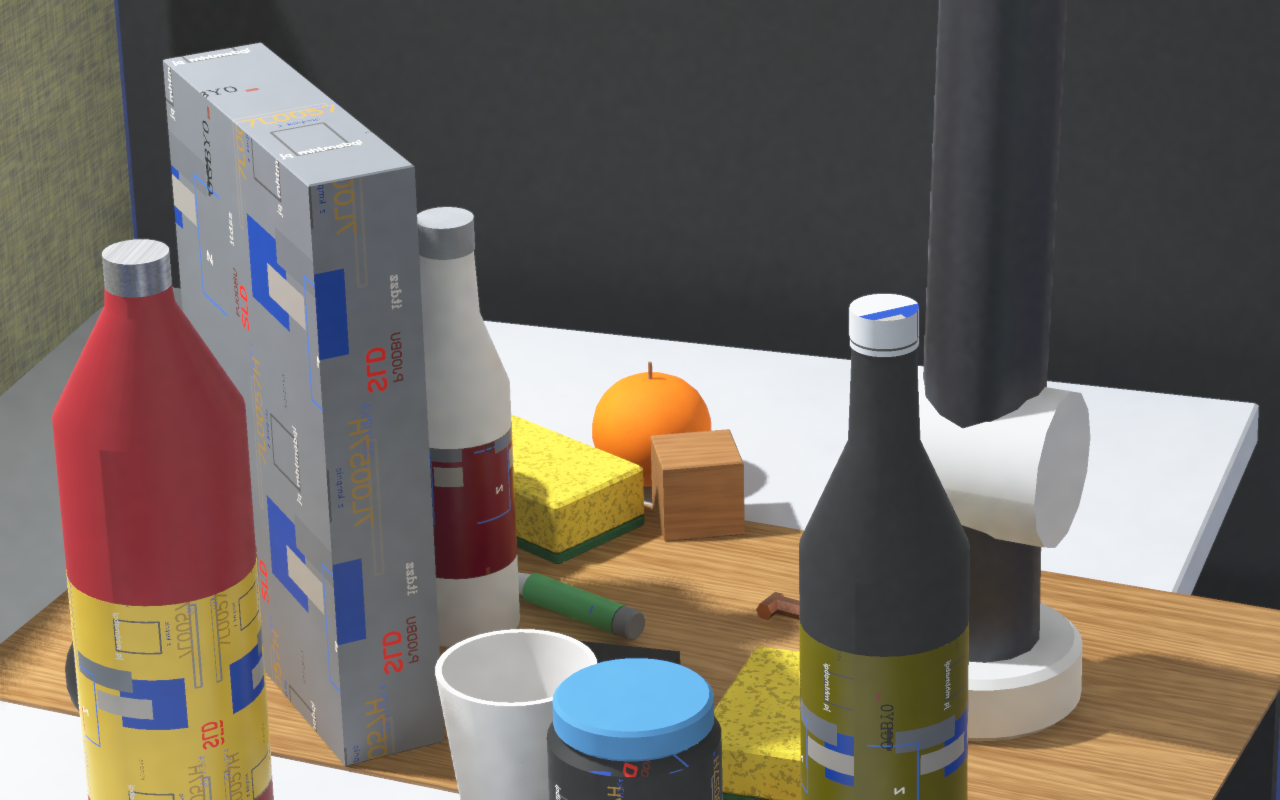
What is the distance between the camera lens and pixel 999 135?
187.0 centimetres

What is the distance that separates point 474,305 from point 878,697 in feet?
1.248

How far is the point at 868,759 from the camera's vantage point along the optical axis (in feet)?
5.762

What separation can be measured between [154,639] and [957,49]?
1.535 feet

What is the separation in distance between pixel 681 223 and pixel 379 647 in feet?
1.966

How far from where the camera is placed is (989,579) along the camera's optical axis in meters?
1.951

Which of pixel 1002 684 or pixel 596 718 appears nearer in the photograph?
pixel 596 718

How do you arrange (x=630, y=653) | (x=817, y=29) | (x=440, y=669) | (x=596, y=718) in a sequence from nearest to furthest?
1. (x=596, y=718)
2. (x=440, y=669)
3. (x=630, y=653)
4. (x=817, y=29)

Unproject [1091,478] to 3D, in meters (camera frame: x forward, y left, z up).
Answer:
(2.248, -0.258, -0.045)

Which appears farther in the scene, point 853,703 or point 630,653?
point 630,653

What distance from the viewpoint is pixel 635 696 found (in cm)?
174.7

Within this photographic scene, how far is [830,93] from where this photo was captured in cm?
240.5

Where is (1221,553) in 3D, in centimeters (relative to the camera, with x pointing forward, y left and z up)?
(244.7, -36.1, -9.5)

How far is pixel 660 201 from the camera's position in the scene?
2.471 metres

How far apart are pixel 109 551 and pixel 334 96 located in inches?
30.64

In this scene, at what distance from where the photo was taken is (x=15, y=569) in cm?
217.6

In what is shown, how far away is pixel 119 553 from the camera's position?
178.2cm
